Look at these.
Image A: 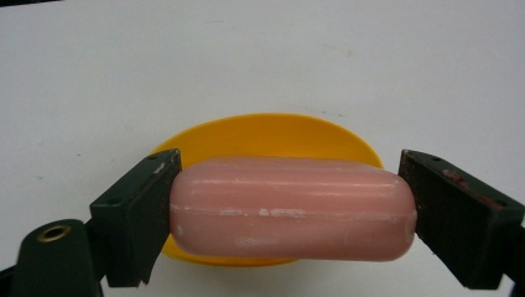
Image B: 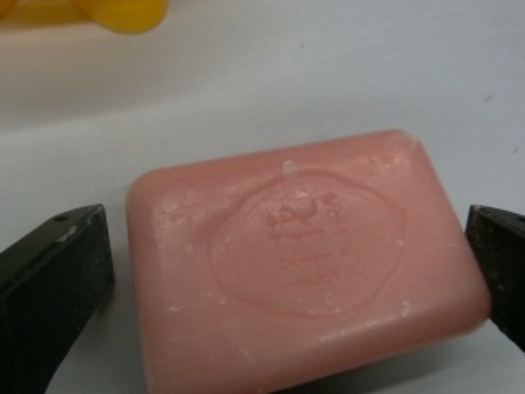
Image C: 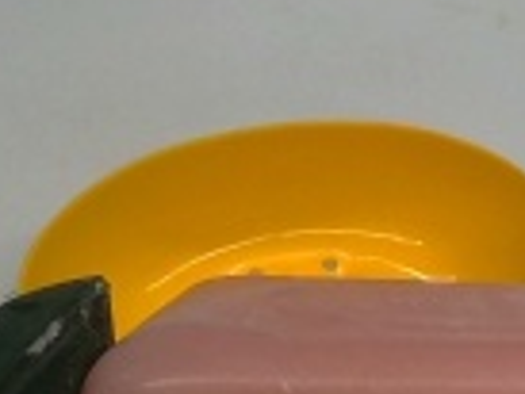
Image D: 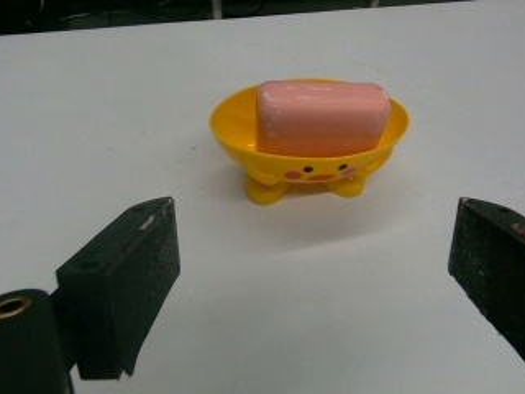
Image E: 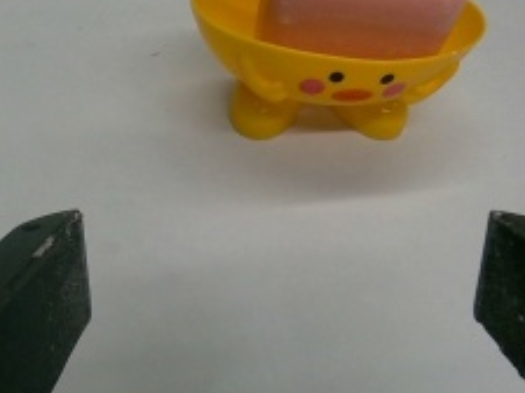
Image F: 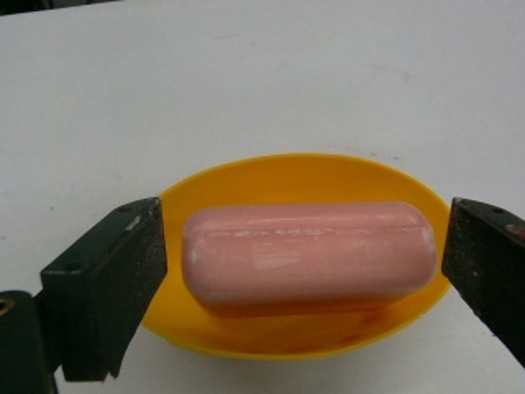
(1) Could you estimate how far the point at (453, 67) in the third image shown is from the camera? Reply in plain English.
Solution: About 0.311 meters from the camera.
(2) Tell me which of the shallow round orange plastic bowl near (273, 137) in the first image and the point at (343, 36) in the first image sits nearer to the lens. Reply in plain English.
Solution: That would be the shallow round orange plastic bowl near (273, 137) in the first image.
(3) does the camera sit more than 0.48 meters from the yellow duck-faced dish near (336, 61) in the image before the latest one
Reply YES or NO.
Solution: NO
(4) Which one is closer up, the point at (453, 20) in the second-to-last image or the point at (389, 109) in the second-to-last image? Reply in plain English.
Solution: The point at (453, 20) in the second-to-last image, by the look of it.
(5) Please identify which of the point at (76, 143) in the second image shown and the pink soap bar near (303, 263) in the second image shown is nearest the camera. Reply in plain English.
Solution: The pink soap bar near (303, 263) in the second image shown, it seems.
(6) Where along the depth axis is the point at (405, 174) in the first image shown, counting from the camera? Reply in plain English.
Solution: Close to 0.091 meters.
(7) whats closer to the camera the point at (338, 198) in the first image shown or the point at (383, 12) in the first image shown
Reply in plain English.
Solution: the point at (338, 198) in the first image shown
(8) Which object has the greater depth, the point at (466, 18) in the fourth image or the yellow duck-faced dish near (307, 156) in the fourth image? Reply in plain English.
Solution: That's the point at (466, 18) in the fourth image.
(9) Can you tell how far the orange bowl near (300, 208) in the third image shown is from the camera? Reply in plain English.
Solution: Estimated at 0.226 meters.
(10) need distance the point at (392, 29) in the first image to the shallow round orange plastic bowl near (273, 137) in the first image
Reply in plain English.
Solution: About 0.204 meters, straight-line.
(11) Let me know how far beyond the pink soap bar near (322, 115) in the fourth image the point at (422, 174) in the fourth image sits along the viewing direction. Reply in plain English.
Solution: 0.074 meters farther.
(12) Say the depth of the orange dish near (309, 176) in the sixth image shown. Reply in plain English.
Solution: 0.151 meters.
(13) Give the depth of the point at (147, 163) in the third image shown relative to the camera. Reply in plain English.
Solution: Somewhere near 0.209 meters.
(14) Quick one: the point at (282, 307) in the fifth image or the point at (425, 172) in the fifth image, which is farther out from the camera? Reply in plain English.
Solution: Probably the point at (425, 172) in the fifth image.
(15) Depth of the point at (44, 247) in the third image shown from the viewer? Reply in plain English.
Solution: 0.195 meters, roughly.
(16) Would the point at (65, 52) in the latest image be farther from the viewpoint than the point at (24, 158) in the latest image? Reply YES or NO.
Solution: YES
